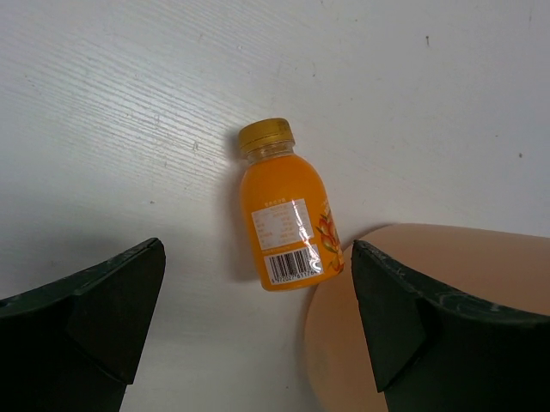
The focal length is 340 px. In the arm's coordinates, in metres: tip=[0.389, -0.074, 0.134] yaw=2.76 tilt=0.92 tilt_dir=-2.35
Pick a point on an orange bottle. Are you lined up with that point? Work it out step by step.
Orange bottle: pixel (295, 240)
Where the gripper would land if it went straight down: (191, 222)
Offset right in the image ≈ 0.050 m
Offset up in the image ≈ -0.008 m
Image right, in the arm's axes = (cos(yaw), sin(yaw)) = (cos(2.76), sin(2.76)) = (-0.928, 0.372)
Image up, in the arm's axes = (-sin(yaw), cos(yaw)) = (-0.372, -0.928)
Move = offset right × image right + offset up × image up = 0.050 × (-0.928, 0.372) + (-0.008) × (-0.372, -0.928) = (-0.043, 0.026) m
New position = tip + move = (0.389, -0.074) + (-0.043, 0.026) = (0.346, -0.048) m
Distance to move = √((-0.043)² + 0.026²) = 0.050 m
Lined up (within 0.02 m)? 0.050 ≥ 0.02, so no
